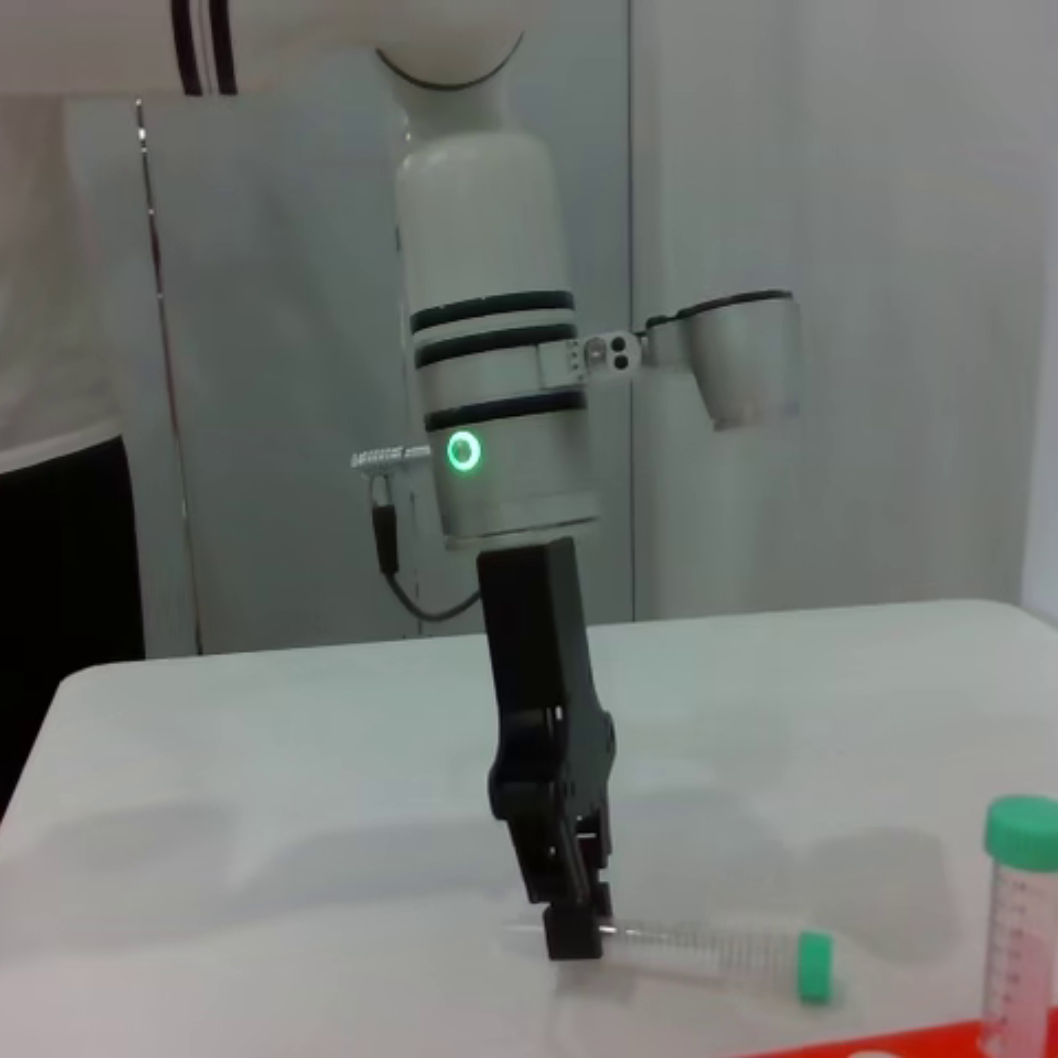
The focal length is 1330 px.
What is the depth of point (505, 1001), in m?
0.466
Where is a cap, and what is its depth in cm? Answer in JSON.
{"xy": [1030, 832], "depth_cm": 31.7}
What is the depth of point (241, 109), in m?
1.643
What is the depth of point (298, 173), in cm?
168.0
